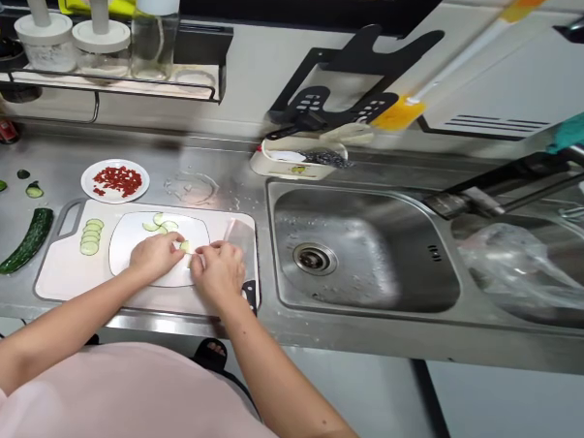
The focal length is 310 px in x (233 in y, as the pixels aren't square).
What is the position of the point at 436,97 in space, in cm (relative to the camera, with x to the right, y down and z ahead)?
(22.1, -27.4, 66.5)

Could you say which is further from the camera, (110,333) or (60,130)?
(110,333)

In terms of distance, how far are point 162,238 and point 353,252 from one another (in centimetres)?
61.0

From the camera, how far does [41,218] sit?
448mm

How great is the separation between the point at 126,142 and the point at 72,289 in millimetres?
479

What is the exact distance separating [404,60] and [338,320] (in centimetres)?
56.4

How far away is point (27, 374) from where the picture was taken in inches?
9.46

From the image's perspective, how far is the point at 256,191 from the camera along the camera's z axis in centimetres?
73.5

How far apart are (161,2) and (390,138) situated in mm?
592

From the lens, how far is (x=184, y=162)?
68.8 cm

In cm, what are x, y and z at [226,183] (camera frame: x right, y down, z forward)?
(-13.3, -10.4, 70.0)

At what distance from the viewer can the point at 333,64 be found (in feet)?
1.74

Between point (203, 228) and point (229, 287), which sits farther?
point (203, 228)

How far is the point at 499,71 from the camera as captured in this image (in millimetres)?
637

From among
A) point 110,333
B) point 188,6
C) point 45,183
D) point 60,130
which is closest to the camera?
point 188,6

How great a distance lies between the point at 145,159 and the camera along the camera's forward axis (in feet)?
2.15

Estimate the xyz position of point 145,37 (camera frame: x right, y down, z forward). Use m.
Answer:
(-0.168, -0.311, 0.341)

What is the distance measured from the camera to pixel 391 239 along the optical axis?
1009 mm

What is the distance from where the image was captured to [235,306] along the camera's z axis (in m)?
0.48

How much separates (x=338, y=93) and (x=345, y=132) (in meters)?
0.09

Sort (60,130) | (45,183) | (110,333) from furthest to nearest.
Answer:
1. (110,333)
2. (60,130)
3. (45,183)

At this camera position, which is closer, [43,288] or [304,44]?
[43,288]

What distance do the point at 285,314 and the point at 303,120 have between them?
45.1 cm
